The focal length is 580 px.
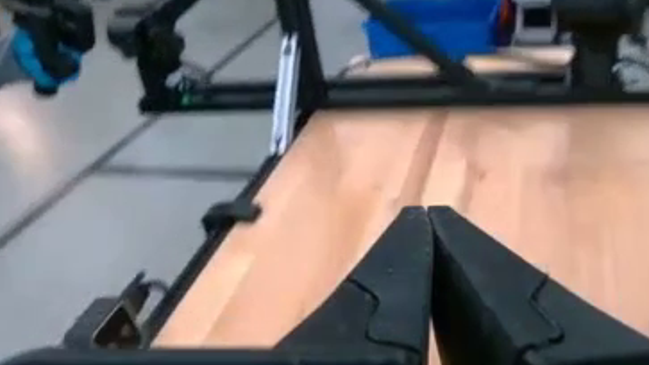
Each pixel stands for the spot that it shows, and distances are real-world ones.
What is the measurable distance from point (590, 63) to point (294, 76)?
1.178 feet

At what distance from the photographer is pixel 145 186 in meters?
2.42

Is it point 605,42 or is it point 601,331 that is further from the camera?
point 605,42

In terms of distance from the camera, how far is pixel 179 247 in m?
2.03

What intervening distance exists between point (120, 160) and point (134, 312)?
91.93 inches

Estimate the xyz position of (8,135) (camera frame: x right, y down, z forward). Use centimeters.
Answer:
(-165.4, -25.6, 313.2)

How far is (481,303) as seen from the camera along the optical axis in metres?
0.07

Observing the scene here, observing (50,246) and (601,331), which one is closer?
(601,331)

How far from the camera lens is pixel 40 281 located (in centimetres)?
201.3

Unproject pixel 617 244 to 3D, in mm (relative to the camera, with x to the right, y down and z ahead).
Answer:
(242, 51, 466)

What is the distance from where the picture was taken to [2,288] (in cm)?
201.7

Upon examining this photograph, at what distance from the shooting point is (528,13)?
2182 millimetres

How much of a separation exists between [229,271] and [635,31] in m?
0.50

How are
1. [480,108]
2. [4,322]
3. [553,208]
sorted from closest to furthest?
1. [553,208]
2. [480,108]
3. [4,322]

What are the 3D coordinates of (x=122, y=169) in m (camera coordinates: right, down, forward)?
(-0.876, -0.064, 2.594)

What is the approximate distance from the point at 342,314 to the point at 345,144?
0.63 metres

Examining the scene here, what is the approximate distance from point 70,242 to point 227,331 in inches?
74.66

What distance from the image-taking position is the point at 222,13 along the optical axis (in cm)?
393.7

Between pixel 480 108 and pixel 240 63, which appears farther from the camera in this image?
pixel 240 63

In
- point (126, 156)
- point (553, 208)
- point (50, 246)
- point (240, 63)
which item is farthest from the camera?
point (240, 63)

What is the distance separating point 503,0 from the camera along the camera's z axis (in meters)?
2.44

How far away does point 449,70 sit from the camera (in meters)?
0.70

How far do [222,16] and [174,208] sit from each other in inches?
79.98
